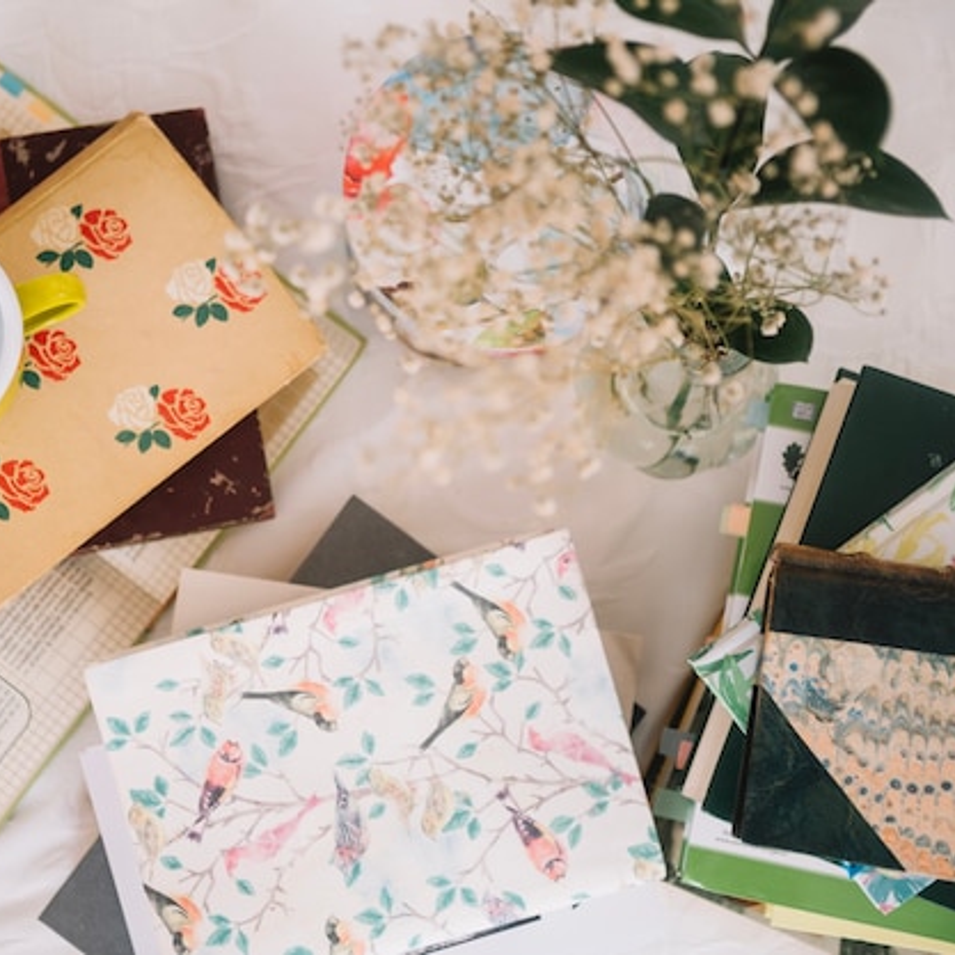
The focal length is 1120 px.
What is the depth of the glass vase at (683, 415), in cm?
69.1
